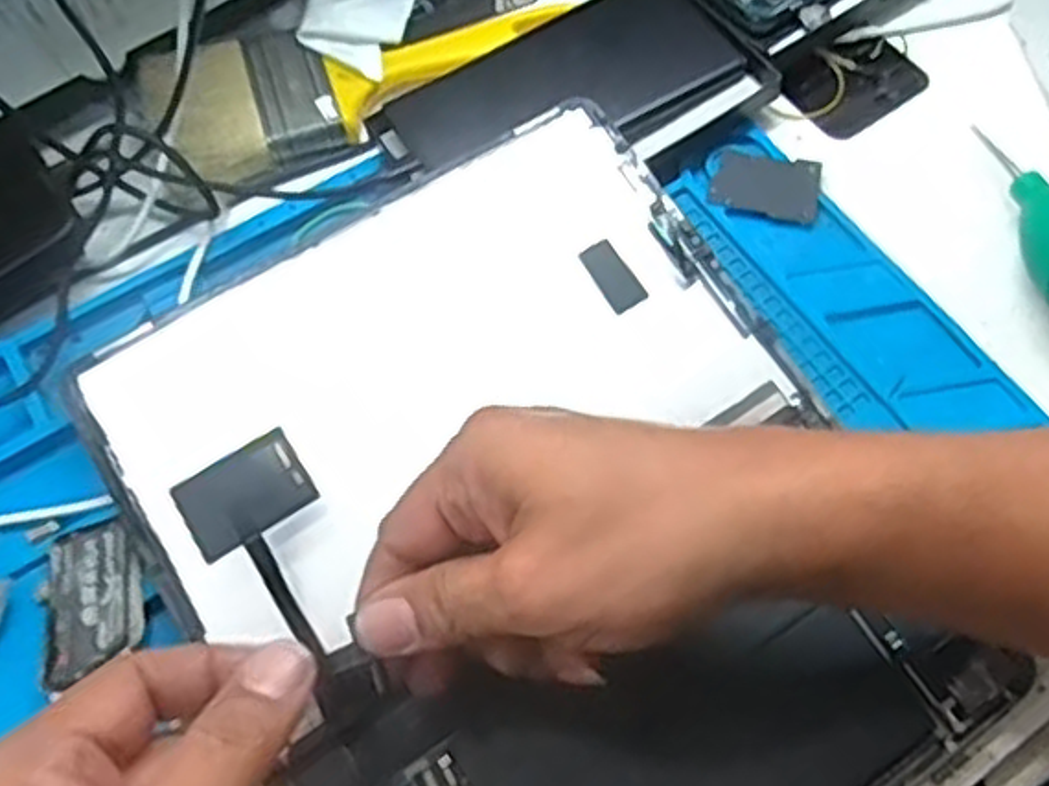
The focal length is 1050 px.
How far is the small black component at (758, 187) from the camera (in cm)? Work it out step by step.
Endpoints: (710, 178), (820, 196)
Physical span ~ 5.1 cm
Span in pixels = sqrt((820 - 710)**2 + (196 - 178)**2) = 111 px
Distance from the camera = focal length * physical span / span in pixels = 1050 * 5.1 / 111 = 48.2 cm
